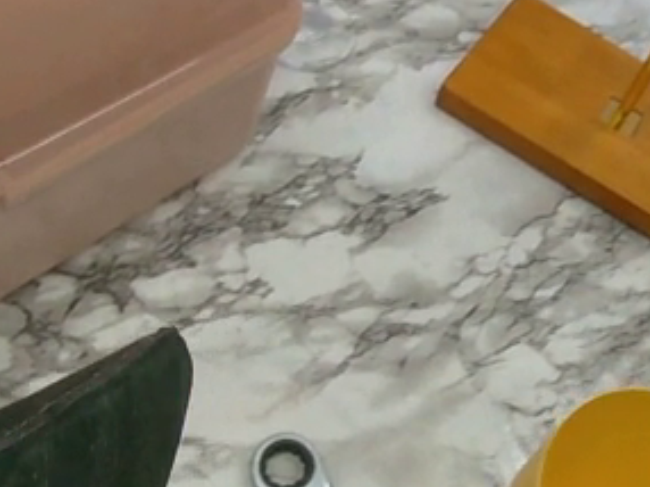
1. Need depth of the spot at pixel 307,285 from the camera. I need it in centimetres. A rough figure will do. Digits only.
49
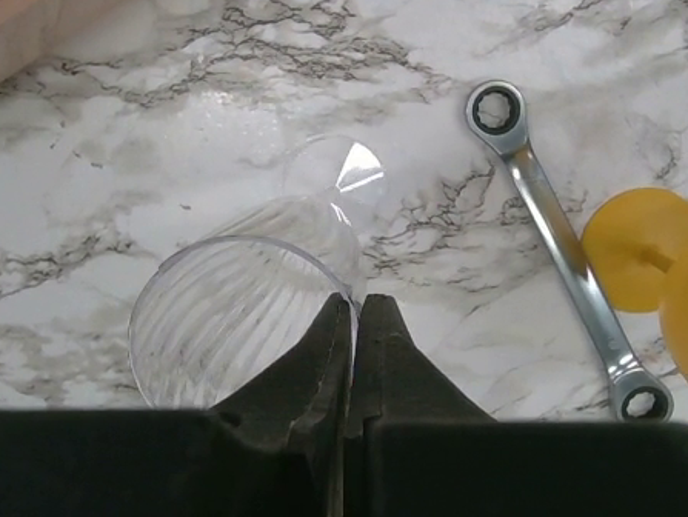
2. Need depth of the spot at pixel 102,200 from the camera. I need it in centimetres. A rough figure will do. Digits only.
35
